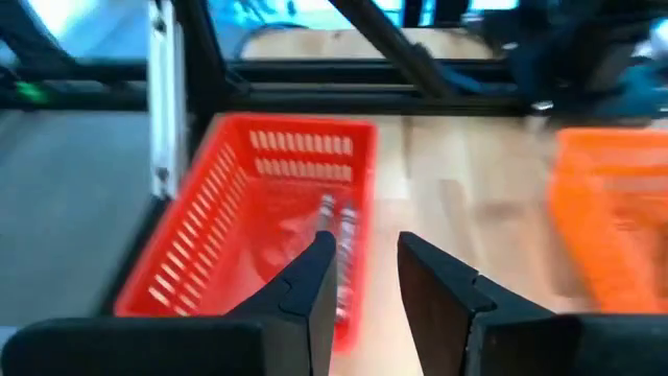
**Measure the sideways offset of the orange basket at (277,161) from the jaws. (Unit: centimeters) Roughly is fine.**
left 6 cm

